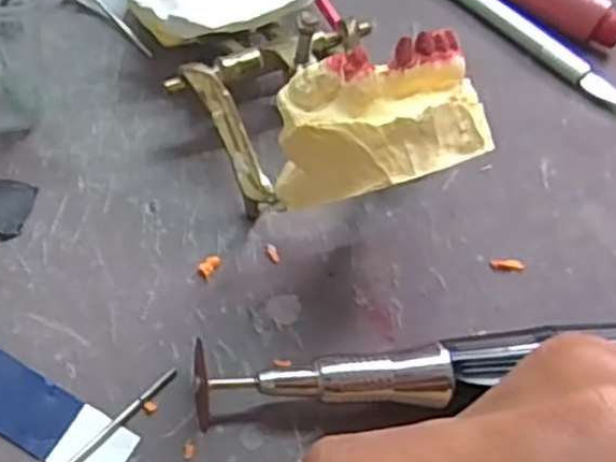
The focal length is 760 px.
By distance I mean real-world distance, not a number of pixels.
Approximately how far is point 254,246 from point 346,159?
0.063m

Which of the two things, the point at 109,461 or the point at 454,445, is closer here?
the point at 454,445

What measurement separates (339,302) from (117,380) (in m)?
0.076

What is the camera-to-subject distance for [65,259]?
236 millimetres

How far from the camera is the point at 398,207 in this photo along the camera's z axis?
27.5 cm

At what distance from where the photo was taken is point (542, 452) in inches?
5.09

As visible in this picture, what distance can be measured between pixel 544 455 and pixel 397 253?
0.140 m

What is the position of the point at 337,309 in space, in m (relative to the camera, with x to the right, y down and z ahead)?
(0.008, 0.026, 0.249)

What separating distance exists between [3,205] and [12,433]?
0.076 m

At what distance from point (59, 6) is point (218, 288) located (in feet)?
0.444

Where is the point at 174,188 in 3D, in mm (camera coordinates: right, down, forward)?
(-46, -14, 260)

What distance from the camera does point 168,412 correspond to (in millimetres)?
218

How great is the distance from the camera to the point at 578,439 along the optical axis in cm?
12.9

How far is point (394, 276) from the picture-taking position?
26.1cm

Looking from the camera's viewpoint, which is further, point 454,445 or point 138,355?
point 138,355

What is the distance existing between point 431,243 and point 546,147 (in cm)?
6.5

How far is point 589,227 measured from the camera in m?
0.290

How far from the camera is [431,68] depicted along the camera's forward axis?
203 mm

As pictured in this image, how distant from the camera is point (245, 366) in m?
0.231

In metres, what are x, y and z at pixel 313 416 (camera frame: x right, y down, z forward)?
(0.001, 0.055, 0.228)
